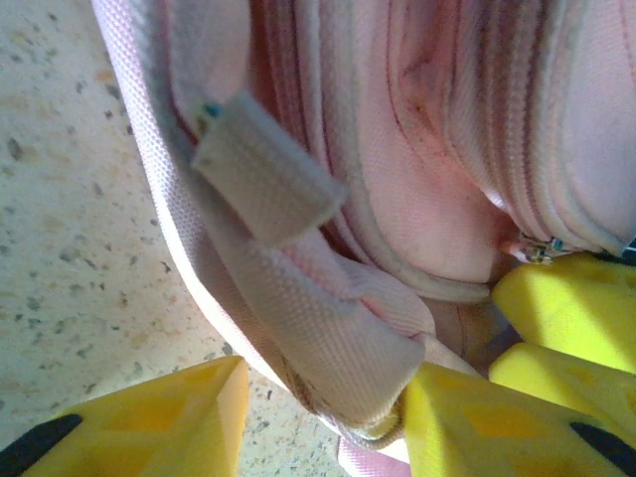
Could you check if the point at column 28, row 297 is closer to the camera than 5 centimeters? No
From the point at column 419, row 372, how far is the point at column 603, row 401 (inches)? Roughly 1.6 inches.
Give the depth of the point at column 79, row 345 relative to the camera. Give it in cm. I'd estimate 8.6 centimeters.
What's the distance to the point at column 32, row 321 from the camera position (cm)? Roughly 7.8 centimeters.
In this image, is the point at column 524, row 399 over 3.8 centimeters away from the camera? Yes
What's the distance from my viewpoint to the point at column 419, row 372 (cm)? Roughly 8.2 centimeters.
